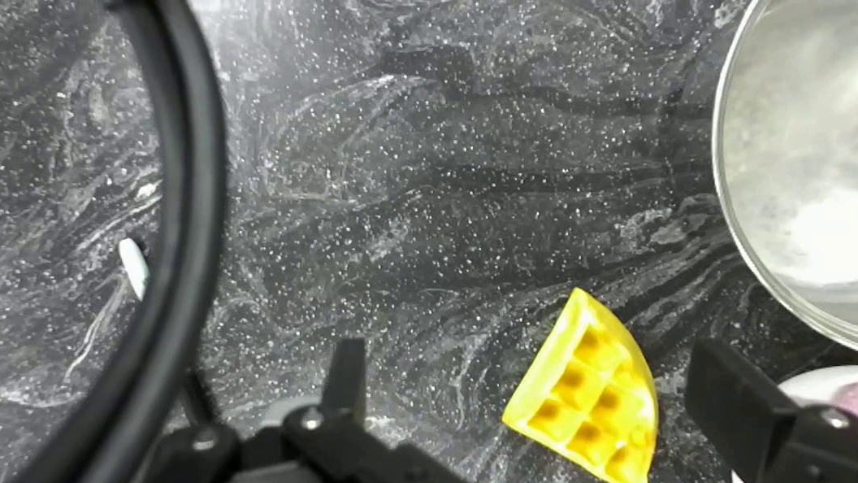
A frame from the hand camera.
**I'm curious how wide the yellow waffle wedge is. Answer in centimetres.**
7.0 cm.

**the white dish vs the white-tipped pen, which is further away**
The white-tipped pen.

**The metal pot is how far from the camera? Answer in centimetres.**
29.7 cm.

